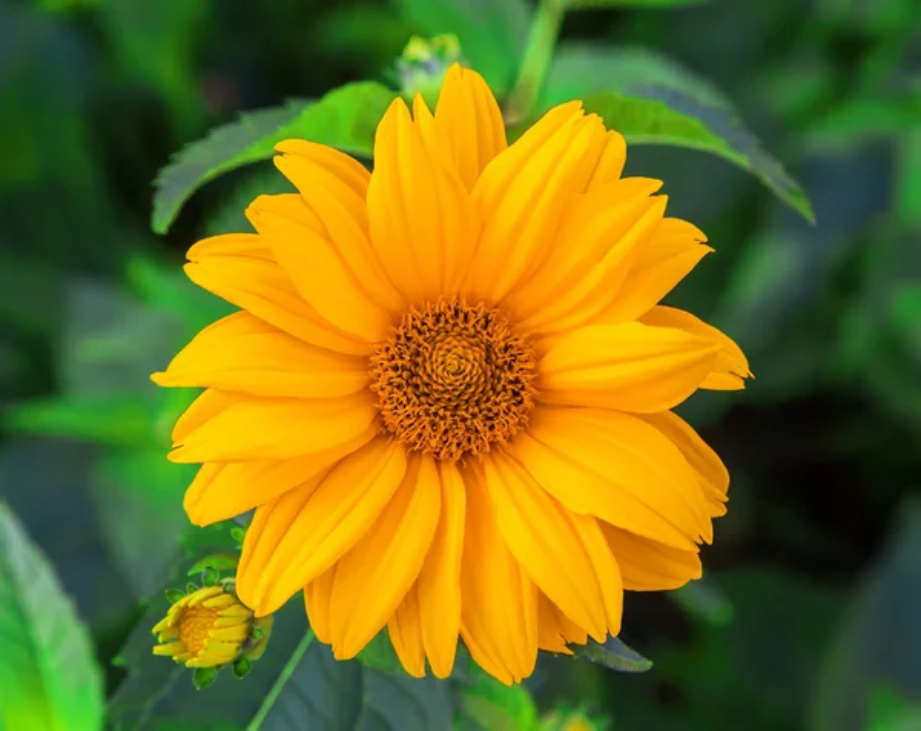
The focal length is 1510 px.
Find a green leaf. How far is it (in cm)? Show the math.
Pixel: (665, 109)
Edges: (557, 54), (812, 214)
Span in pixels = √((812 − 557)² + (214 − 54)²) = 301 px
Physical span ≈ 4.1 cm
Distance from the camera = focal length × physical span ÷ span in pixels = 1510 × 4.1 ÷ 301 = 20.6 cm
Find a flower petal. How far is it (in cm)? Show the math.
Pixel: (495, 593)
Edges: (470, 466), (511, 682)
Span in pixels = √((511 − 470)² + (682 − 466)²) = 220 px
Physical span ≈ 2.6 cm
Distance from the camera = focal length × physical span ÷ span in pixels = 1510 × 2.6 ÷ 220 = 17.8 cm
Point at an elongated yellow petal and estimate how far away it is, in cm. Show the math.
Pixel: (263, 363)
Edges: (177, 355), (367, 373)
Span in pixels = √((367 − 177)² + (373 − 355)²) = 191 px
Physical span ≈ 2.2 cm
Distance from the camera = focal length × physical span ÷ span in pixels = 1510 × 2.2 ÷ 191 = 17.4 cm
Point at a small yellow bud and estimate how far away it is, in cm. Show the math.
Pixel: (211, 628)
Edges: (154, 631), (270, 625)
Span in pixels = √((270 − 154)² + (631 − 625)²) = 116 px
Physical span ≈ 1.4 cm
Distance from the camera = focal length × physical span ÷ span in pixels = 1510 × 1.4 ÷ 116 = 18.2 cm
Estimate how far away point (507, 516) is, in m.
0.182
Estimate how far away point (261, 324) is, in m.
0.180
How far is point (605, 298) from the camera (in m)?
0.182
